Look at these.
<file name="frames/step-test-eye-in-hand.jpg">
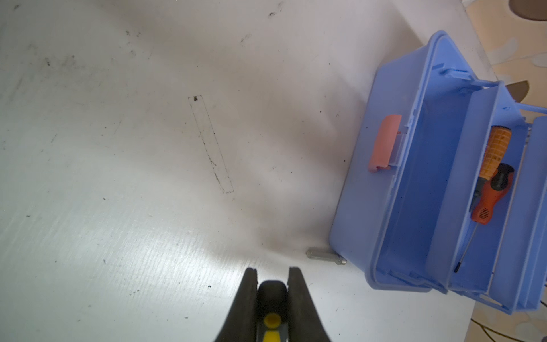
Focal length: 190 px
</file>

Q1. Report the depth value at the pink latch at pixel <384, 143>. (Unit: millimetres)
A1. 180

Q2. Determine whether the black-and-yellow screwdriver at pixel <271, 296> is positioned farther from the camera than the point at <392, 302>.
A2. no

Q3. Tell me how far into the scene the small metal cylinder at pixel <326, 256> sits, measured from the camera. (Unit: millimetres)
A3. 249

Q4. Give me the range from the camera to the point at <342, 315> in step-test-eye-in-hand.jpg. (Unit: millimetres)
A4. 286

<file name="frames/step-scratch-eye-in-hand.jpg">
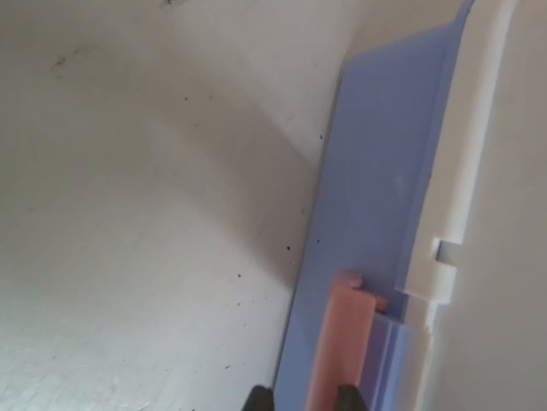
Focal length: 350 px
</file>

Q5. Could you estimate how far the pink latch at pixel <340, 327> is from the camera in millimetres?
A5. 100

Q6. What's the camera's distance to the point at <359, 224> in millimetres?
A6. 147

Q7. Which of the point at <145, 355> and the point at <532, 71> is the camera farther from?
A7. point at <145, 355>

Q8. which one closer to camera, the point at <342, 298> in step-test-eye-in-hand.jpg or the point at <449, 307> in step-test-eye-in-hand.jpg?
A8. point at <342, 298> in step-test-eye-in-hand.jpg

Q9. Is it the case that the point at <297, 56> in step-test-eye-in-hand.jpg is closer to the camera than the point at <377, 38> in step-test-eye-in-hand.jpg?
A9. yes

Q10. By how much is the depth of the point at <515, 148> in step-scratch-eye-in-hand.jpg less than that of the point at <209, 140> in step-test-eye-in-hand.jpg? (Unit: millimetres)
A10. 77

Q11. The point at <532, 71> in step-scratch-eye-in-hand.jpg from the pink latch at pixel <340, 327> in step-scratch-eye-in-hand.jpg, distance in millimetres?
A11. 94

